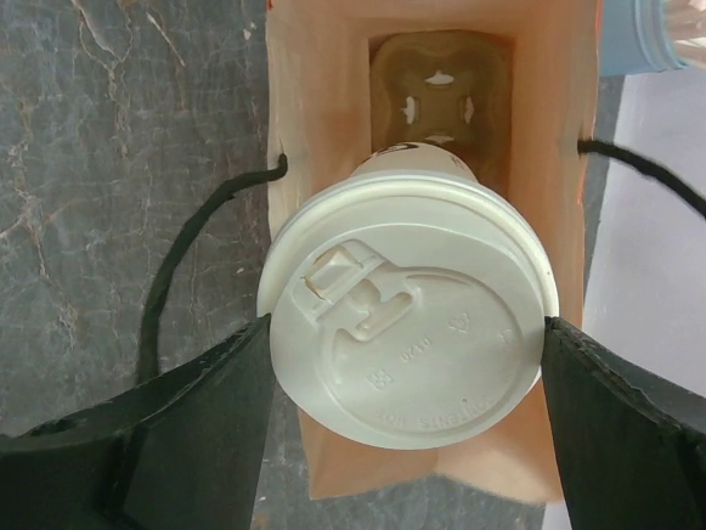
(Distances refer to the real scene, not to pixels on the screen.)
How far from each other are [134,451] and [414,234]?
82mm

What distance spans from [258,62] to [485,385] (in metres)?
0.304

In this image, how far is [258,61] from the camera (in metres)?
0.373

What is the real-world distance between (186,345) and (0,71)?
190 mm

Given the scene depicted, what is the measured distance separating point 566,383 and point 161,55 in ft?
1.047

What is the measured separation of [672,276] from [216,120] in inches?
21.63

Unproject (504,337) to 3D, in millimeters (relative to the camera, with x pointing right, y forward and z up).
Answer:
(42, 140, -20)

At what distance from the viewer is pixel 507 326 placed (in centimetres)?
13.9

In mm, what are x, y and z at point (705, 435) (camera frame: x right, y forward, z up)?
(44, 61, -22)

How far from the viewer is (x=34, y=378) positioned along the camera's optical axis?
13.04 inches

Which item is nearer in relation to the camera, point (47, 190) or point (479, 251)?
point (479, 251)

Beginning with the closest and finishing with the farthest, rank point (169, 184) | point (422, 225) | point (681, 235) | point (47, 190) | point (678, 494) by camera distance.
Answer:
point (678, 494)
point (422, 225)
point (47, 190)
point (169, 184)
point (681, 235)

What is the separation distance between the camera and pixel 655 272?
2.029 ft

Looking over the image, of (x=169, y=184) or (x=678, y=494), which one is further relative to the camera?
(x=169, y=184)

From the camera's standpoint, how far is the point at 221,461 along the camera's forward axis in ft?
0.341

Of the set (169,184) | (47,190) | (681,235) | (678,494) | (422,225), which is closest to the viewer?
(678,494)

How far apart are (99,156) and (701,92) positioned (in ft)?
2.096

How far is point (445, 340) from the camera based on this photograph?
144 millimetres

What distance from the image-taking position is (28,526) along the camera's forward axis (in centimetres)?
5.9

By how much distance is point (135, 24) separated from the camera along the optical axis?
32.9 centimetres

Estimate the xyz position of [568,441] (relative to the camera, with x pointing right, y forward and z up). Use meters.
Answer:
(0.049, 0.114, -0.040)

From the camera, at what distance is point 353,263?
139 millimetres

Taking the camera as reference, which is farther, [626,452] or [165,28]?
[165,28]
